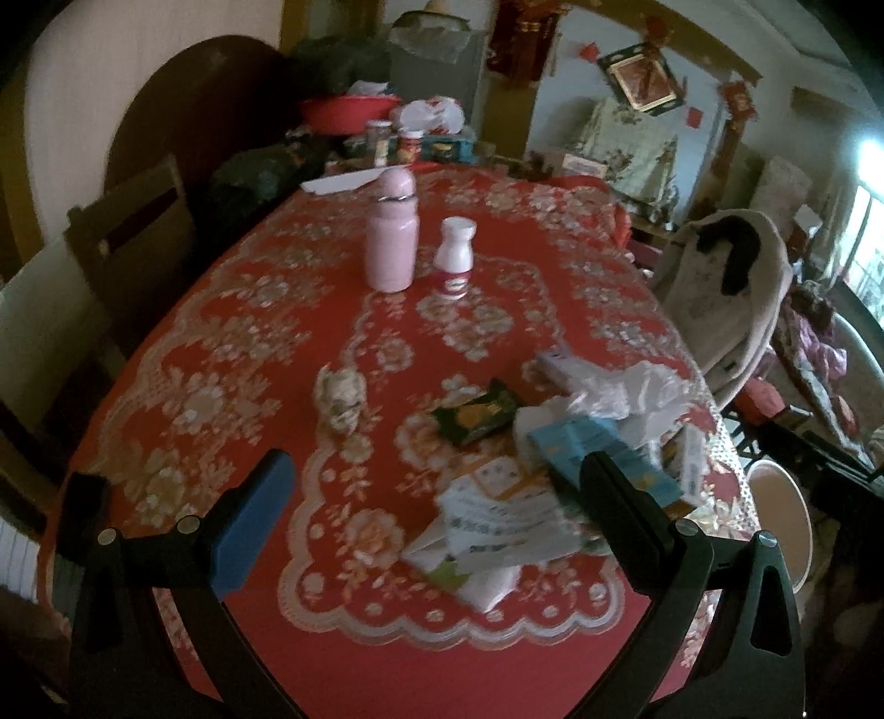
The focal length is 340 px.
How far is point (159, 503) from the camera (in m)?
0.211
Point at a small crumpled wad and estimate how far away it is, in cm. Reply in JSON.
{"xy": [340, 396], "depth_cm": 28.2}
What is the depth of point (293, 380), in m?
0.335
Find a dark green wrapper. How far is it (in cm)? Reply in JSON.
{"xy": [478, 418], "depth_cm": 30.4}
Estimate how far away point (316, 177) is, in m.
0.997
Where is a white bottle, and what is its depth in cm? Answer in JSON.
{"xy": [454, 258], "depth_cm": 42.8}
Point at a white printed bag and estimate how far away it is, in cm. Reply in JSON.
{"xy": [498, 520], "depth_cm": 21.4}
